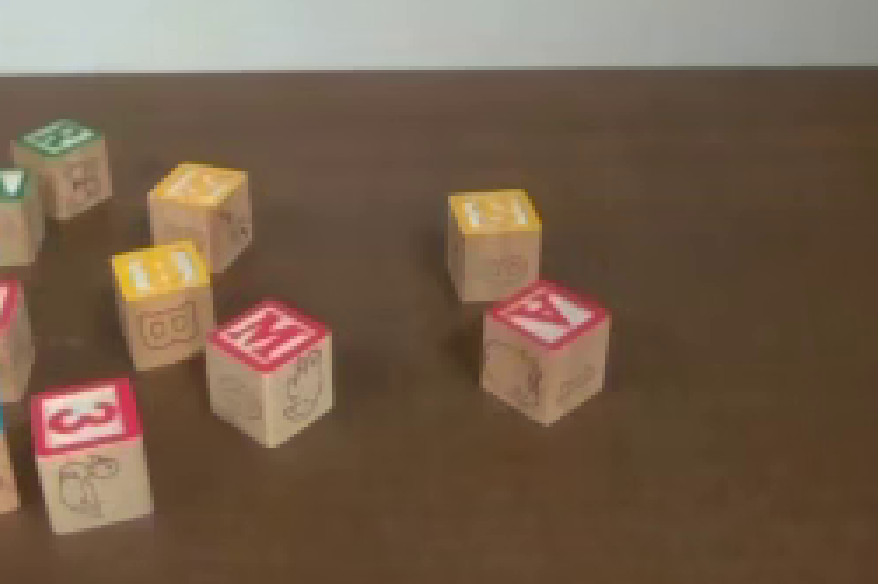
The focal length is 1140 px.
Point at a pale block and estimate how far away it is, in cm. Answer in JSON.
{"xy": [271, 379], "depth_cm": 35.2}
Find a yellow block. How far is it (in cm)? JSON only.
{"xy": [162, 267], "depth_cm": 40.2}
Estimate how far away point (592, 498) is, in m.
0.34
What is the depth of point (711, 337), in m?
0.41
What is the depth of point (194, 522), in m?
0.34
